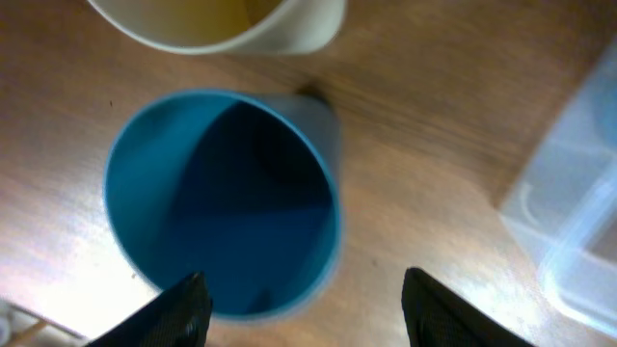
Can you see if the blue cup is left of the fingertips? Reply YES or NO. YES
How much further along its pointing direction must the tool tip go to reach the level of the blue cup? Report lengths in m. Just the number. 0.118
